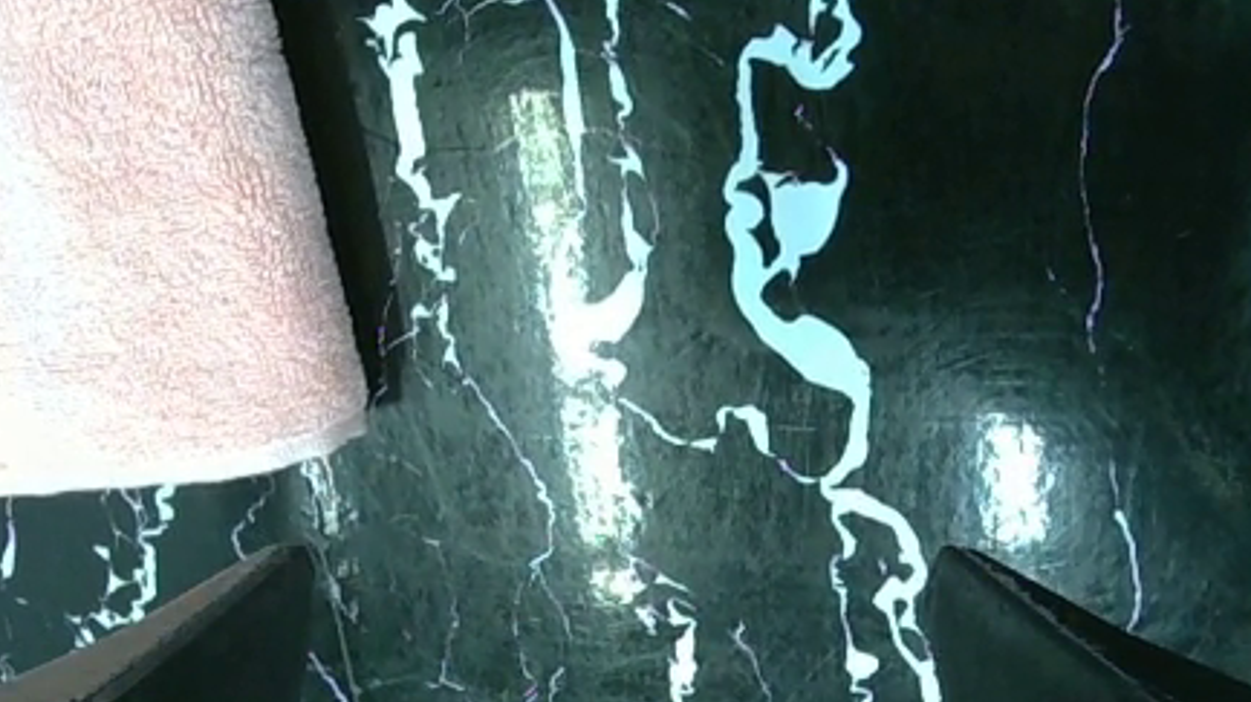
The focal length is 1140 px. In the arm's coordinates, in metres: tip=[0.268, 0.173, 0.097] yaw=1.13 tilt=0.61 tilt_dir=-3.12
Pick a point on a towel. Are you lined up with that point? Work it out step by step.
Towel: pixel (13, 247)
Where the gripper would land if lowered straight down: (750, 389)
Offset right in the picture ≈ -0.152 m
Offset up in the picture ≈ 0.027 m
Picture right, in the arm's axes = (cos(yaw), sin(yaw)) = (cos(1.13), sin(1.13)) = (0.427, 0.904)
Picture up, in the arm's axes = (-sin(yaw), cos(yaw)) = (-0.904, 0.427)
Move = offset right × picture right + offset up × picture up = -0.152 × (0.427, 0.904) + 0.027 × (-0.904, 0.427) = (-0.089, -0.126) m
Goal = tip + move = (0.268, 0.173) + (-0.089, -0.126) = (0.179, 0.047) m
Length of the move = √((-0.089)² + (-0.126)²) = 0.154 m
Lined up (within 0.02 m)? 0.154 ≥ 0.02, so no
